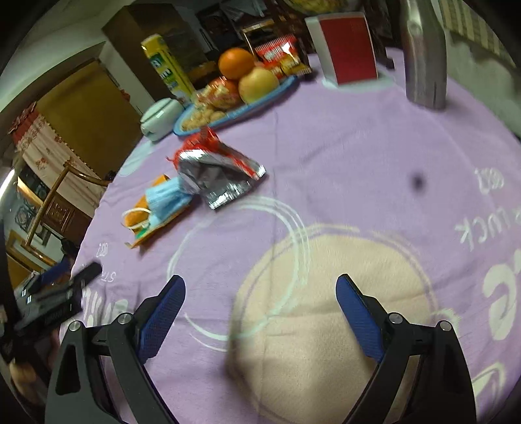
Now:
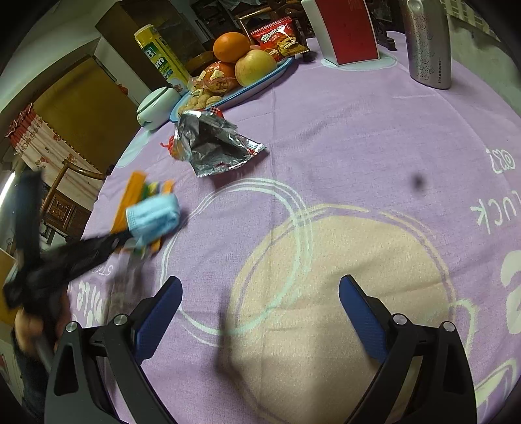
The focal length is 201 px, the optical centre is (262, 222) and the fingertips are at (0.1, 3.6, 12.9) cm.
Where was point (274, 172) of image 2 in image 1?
[276, 193]
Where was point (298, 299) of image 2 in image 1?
[295, 308]
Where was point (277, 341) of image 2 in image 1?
[277, 345]
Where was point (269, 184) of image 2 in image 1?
[271, 203]
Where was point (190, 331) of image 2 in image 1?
[194, 337]
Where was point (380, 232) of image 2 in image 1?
[370, 249]
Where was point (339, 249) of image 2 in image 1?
[333, 263]
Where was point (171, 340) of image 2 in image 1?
[176, 345]
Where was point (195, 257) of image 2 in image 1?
[200, 269]
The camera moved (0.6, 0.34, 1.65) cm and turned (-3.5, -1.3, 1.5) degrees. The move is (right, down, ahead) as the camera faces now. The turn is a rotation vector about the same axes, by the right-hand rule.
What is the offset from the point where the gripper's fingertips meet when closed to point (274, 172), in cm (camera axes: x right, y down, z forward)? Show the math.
Match in image 1: (276, 193)
Lens distortion: small
Corrected for the turn = (276, 193) rotated by (3.5, 1.3, -1.5) degrees = (280, 180)
Disparity in y = 180 - 172 = 8 px, too small to triangulate
Estimated depth ≈ 18.1 cm
Right of the camera = (x - centre x) * depth / focal length = (274 - 262) * 18.1 / 201 = 1.1 cm
Down from the camera = (y - centre y) * depth / focal length = (172 - 222) * 18.1 / 201 = -4.5 cm
From the fingertips = (right, down, depth) - fingertips = (1.1, -4.5, 18.1) - (0.1, 3.6, 12.9) = (1.0, -8.1, 5.2) cm
Would closing now pinch that exact spot? no
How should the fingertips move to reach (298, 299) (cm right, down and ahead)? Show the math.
Match in image 1: (295, 308)
Lens distortion: small
Corrected for the turn = (295, 308) rotated by (3.5, 1.3, -1.5) degrees = (301, 293)
Disparity in y = 293 - 299 = -6 px, too small to triangulate
Estimated depth ≈ 11.9 cm
Right of the camera ≈ 2.3 cm
Down from the camera ≈ 4.9 cm
From the fingertips = (right, down, depth) - fingertips = (2.3, 4.9, 11.9) - (0.1, 3.6, 12.9) = (2.2, 1.3, -1.0) cm
Would closing now pinch that exact spot? maybe
